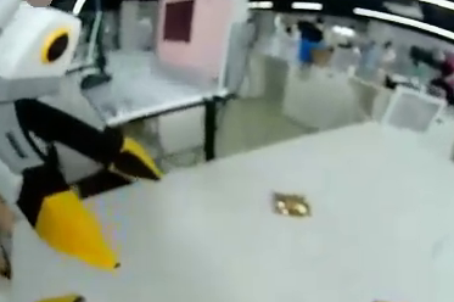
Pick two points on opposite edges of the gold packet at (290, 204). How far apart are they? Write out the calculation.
Physical span ≈ 6.4 cm
Opposite edges: (273, 203), (310, 206)
Span in pixels = √((310 - 273)² + (206 - 203)²) = 37 px
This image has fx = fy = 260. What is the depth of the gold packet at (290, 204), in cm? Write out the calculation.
Depth = focal length × physical span / span in pixels = 260 × 6.4 / 37 = 45.0 cm
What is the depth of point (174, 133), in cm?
189.4
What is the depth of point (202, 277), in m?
0.300
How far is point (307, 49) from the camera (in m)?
2.452
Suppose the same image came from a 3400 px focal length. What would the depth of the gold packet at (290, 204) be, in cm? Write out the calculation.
Depth = focal length × physical span / span in pixels = 3400 × 6.4 / 37 = 588.1 cm
